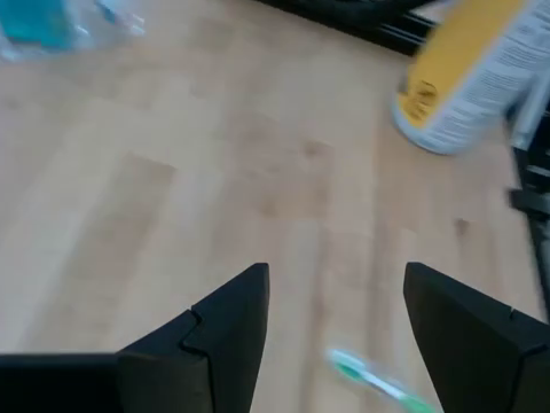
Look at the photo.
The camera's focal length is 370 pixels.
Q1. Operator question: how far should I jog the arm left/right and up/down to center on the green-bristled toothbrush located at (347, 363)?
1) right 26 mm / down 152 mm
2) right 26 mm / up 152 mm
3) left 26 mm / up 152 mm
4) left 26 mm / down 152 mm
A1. 1

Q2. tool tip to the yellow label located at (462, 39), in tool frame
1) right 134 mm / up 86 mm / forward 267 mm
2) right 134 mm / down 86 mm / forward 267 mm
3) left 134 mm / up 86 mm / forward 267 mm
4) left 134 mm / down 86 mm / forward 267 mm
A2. 1

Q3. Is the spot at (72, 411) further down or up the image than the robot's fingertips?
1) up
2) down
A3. 2

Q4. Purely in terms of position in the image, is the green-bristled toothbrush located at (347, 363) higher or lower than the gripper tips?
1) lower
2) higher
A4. 1

